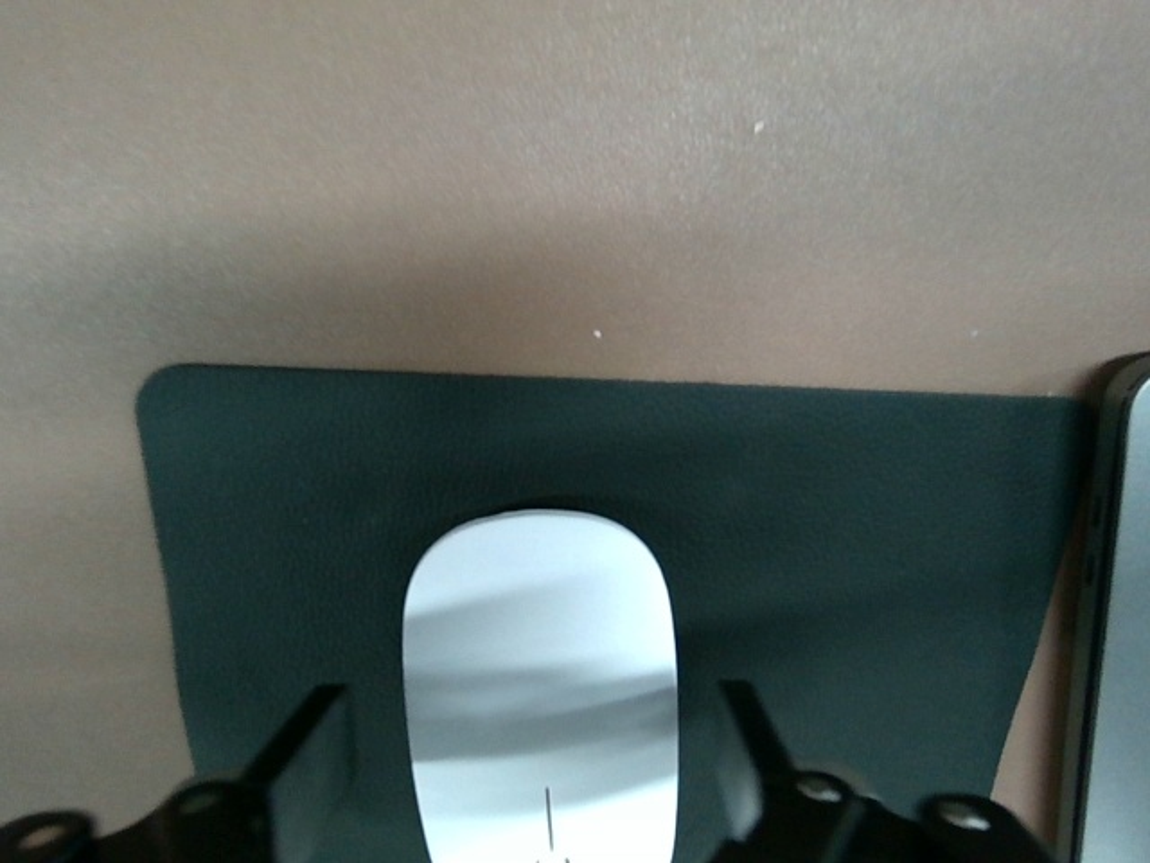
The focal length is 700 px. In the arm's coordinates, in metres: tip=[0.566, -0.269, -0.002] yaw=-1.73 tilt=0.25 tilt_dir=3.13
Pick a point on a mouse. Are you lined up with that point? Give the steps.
Mouse: pixel (541, 669)
Where the gripper would land: (536, 702)
Gap right in the image ≈ 0.003 m
Gap up in the image ≈ 0.020 m
Image right, in the arm's axes = (cos(yaw), sin(yaw)) = (cos(-1.73), sin(-1.73)) = (-0.159, -0.987)
Image up, in the arm's axes = (-sin(yaw), cos(yaw)) = (0.987, -0.159)
Move = gap right · image right + gap up · image up = 0.003 · (-0.159, -0.987) + 0.020 · (0.987, -0.159) = (0.019, -0.006) m
Target = tip + move = (0.566, -0.269) + (0.019, -0.006) = (0.585, -0.275) m
Length of the move = √(0.019² + (-0.006)²) = 0.01992 m
Lined up (within 0.02 m)? 0.01992 < 0.02, so yes
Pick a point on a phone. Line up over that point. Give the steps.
Phone: pixel (1104, 826)
Where the gripper would land: (536, 702)
Gap right in the image ≈ 0.147 m
Gap up in the image ≈ -0.045 m
Image right, in the arm's axes = (cos(yaw), sin(yaw)) = (cos(-1.73), sin(-1.73)) = (-0.159, -0.987)
Image up, in the arm's axes = (-sin(yaw), cos(yaw)) = (0.987, -0.159)
Move = gap right · image right + gap up · image up = 0.147 · (-0.159, -0.987) + (-0.045) · (0.987, -0.159) = (-0.068, -0.138) m
Target = tip + move = (0.566, -0.269) + (-0.068, -0.138) = (0.498, -0.407) m
Length of the move = √((-0.068)² + (-0.138)²) = 0.154 m
Already lined up (within 0.02 m)? 0.154 ≥ 0.02, so no
